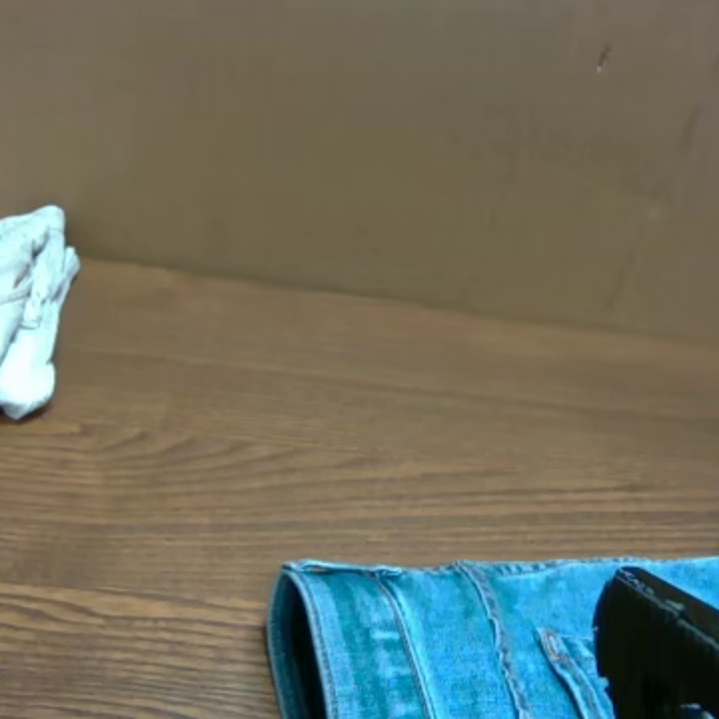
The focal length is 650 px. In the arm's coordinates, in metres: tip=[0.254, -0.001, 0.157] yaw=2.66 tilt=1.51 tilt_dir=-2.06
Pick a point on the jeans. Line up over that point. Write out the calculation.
Jeans: pixel (456, 640)
Spot straight below the gripper: below the image
Gap right in the image: about 0.087 m
Gap up in the image: about 0.101 m
Image right, in the arm's axes = (cos(yaw), sin(yaw)) = (cos(2.66), sin(2.66)) = (-0.886, 0.463)
Image up, in the arm's axes = (-sin(yaw), cos(yaw)) = (-0.463, -0.886)
Move = gap right * image right + gap up * image up = 0.087 * (-0.886, 0.463) + 0.101 * (-0.463, -0.886) = (-0.124, -0.049) m
Goal = tip + move = (0.254, -0.001) + (-0.124, -0.049) = (0.130, -0.050) m
Length of the move = sqrt((-0.124)^2 + (-0.049)^2) = 0.133 m
Lined up before the move (within 0.02 m)? 0.133 >= 0.02, so no
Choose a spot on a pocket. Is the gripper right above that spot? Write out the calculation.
Pocket: pixel (570, 650)
Spot straight below the gripper: below the image
Gap right in the image: about 0.144 m
Gap up in the image: about 0.111 m
Image right, in the arm's axes = (cos(yaw), sin(yaw)) = (cos(2.66), sin(2.66)) = (-0.886, 0.463)
Image up, in the arm's axes = (-sin(yaw), cos(yaw)) = (-0.463, -0.886)
Move = gap right * image right + gap up * image up = 0.144 * (-0.886, 0.463) + 0.111 * (-0.463, -0.886) = (-0.179, -0.032) m
Goal = tip + move = (0.254, -0.001) + (-0.179, -0.032) = (0.075, -0.033) m
Length of the move = sqrt((-0.179)^2 + (-0.032)^2) = 0.182 m
Lined up (within 0.02 m)? 0.182 >= 0.02, so no
